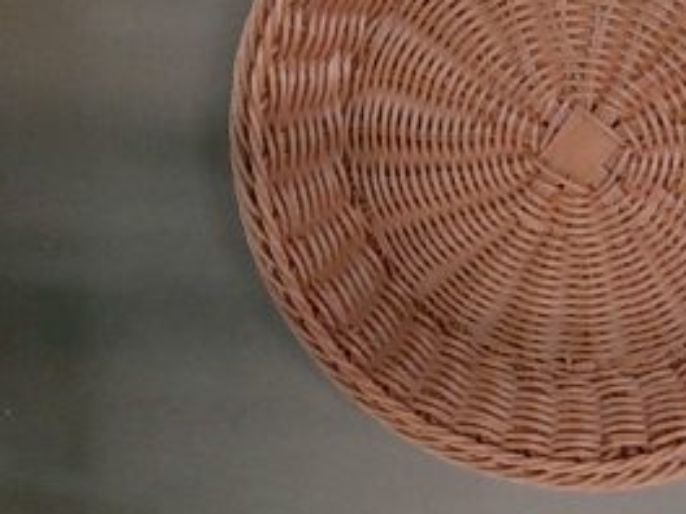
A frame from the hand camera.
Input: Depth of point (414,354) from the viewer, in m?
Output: About 0.480 metres.
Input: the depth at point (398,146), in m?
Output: 0.475 metres or so.
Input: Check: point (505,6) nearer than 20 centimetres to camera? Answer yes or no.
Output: No
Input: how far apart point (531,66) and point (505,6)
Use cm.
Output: About 2.8 centimetres, straight-line.
